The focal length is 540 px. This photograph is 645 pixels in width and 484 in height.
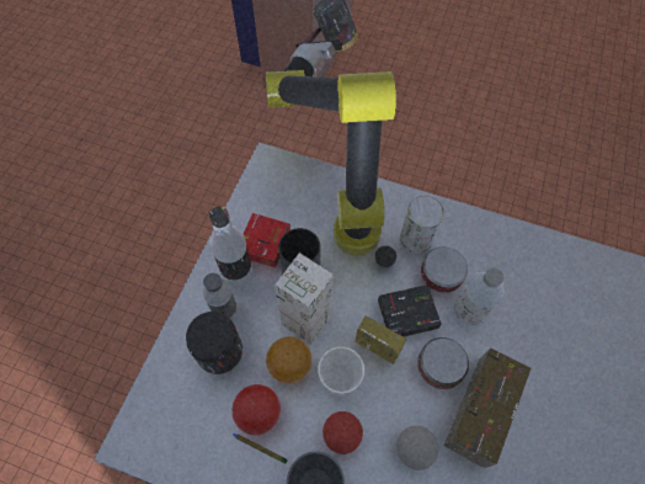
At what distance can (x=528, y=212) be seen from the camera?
2034 mm

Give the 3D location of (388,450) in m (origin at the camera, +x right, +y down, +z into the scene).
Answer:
(0.109, 0.345, 0.905)

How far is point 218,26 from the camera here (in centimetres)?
248.2

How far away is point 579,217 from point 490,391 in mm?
1384

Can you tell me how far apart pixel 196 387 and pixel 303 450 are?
21.5 cm

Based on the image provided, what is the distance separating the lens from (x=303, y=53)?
3.671ft

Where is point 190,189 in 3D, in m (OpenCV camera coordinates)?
(-0.512, -0.205, 2.070)

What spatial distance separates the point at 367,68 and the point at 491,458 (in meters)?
1.892

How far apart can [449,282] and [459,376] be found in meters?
0.172

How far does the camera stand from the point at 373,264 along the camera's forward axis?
1059mm

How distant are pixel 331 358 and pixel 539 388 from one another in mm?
371

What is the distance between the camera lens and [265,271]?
105.0cm

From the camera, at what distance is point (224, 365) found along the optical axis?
0.916 metres

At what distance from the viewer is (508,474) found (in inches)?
35.01

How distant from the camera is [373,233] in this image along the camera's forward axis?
105.1cm

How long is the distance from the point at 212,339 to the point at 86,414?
1051 mm

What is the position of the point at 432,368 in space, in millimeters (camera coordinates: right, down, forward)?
(189, 218, 931)

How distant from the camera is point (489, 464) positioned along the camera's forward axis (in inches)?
33.70
